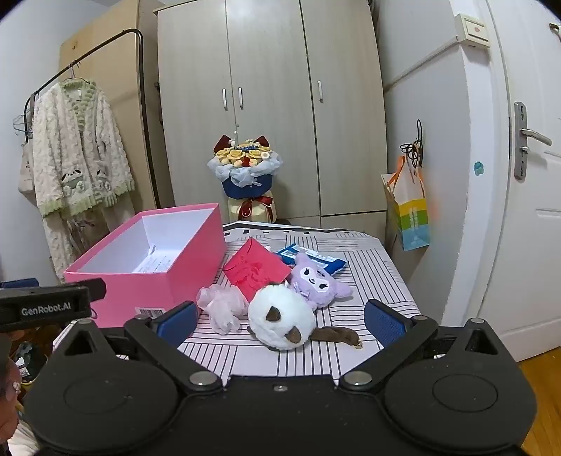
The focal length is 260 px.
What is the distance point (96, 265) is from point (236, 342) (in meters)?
0.293

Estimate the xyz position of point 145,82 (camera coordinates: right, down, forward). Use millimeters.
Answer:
(-741, -893, 1103)

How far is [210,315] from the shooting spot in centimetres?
35.4

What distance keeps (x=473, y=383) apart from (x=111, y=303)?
398mm

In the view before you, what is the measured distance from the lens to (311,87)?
3.358ft

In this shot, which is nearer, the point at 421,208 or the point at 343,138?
the point at 421,208

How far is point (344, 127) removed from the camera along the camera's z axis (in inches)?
43.14

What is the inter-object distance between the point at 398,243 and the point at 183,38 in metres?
1.456

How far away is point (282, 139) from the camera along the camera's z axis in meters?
1.117

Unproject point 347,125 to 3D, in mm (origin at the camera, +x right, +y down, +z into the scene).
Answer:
(315, -551, 1091)

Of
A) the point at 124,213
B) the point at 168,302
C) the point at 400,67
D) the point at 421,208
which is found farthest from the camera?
the point at 124,213

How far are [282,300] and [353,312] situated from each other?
0.452 feet

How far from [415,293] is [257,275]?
2.704 feet

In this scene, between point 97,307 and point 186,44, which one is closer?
point 97,307

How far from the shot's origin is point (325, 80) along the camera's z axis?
3.308 feet

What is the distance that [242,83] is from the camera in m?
1.008

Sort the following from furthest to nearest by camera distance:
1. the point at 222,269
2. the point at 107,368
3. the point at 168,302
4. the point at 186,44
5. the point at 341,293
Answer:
the point at 186,44 → the point at 222,269 → the point at 341,293 → the point at 168,302 → the point at 107,368

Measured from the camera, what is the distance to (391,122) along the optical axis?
3.570 ft

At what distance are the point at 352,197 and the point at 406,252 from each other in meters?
0.374

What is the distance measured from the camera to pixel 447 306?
0.705m

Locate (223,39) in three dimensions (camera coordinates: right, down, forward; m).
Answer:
(-0.259, -0.947, 0.911)

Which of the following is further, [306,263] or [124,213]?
[124,213]

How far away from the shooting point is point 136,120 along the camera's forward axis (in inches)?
44.70
